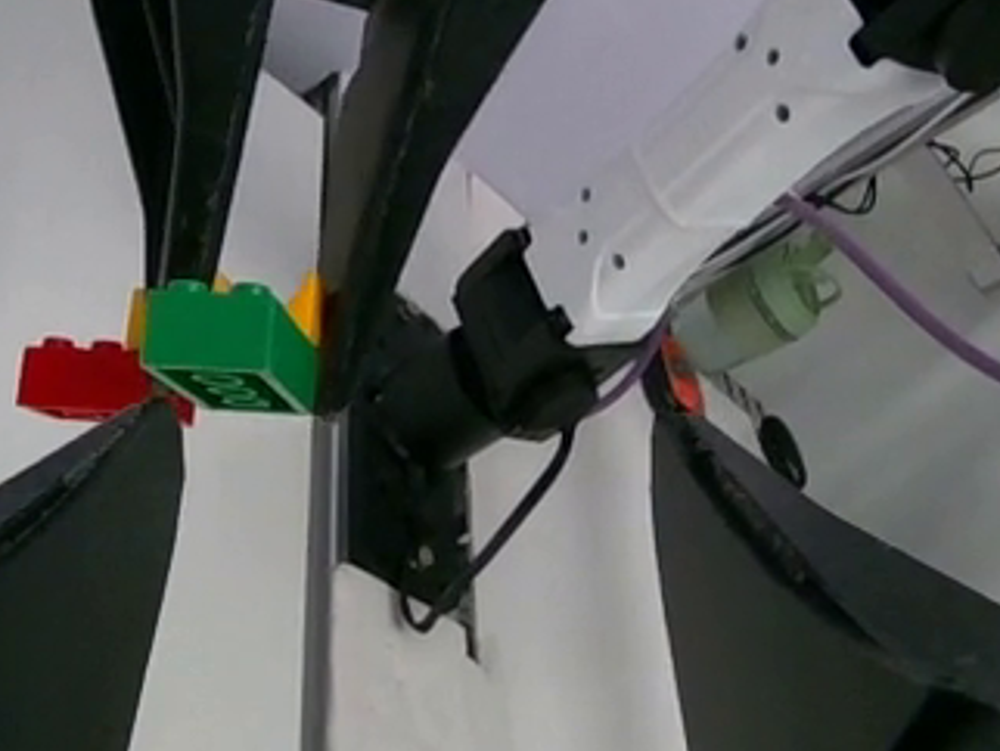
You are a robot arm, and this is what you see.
left or right from the fingertips to the green brick located at (231, 342) = Left
sensor-to-green brick located at (231, 342) distance = 158 millimetres
